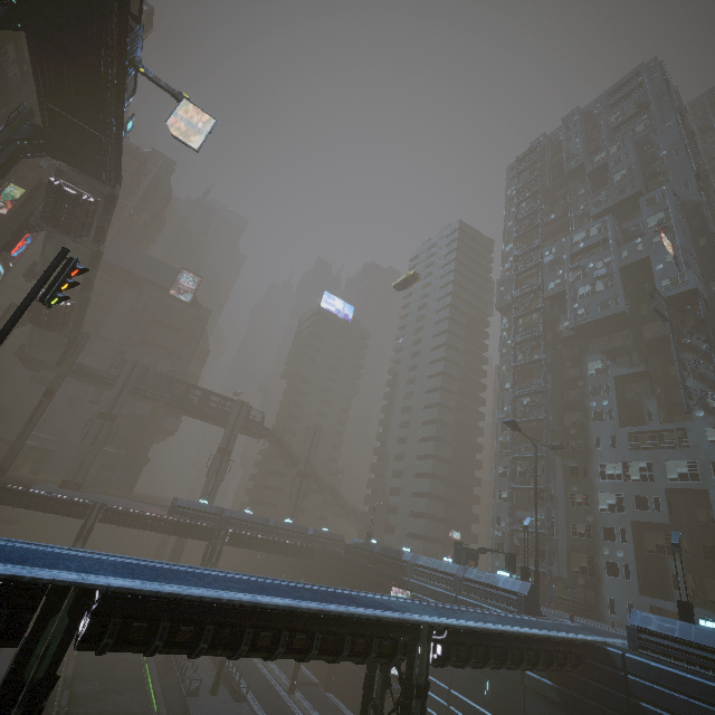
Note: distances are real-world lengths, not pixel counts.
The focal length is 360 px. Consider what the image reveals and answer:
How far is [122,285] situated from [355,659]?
253 feet

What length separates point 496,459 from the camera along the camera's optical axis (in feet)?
157

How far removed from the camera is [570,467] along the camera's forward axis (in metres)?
40.0

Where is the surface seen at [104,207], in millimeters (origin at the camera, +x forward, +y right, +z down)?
(35000, -24773, -14711)

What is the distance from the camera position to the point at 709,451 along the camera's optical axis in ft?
102

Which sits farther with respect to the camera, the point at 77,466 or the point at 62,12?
the point at 77,466

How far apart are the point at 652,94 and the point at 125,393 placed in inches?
3409

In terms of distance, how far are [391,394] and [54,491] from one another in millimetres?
54192

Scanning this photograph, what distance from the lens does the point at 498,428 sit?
163 feet

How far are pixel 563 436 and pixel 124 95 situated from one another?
171 feet

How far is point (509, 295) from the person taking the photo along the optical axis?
56281mm

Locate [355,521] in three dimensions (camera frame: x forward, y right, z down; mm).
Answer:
(68688, -322, 31446)

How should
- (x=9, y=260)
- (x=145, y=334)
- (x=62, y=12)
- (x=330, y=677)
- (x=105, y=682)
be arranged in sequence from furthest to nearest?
(x=145, y=334) > (x=9, y=260) > (x=330, y=677) > (x=105, y=682) > (x=62, y=12)

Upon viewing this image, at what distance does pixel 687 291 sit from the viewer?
34844mm

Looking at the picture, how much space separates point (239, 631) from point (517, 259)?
59726mm

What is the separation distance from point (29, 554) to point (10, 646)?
90.4 inches

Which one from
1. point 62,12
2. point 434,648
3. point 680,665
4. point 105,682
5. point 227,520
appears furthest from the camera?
point 227,520

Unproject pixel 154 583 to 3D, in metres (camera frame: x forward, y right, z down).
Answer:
(10.84, -6.15, 6.86)

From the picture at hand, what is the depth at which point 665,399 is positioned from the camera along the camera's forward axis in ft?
127

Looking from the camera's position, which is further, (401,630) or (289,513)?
(289,513)

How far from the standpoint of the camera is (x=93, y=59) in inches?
914

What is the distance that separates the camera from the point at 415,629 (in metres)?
15.1

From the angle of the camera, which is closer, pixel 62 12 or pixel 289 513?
pixel 62 12
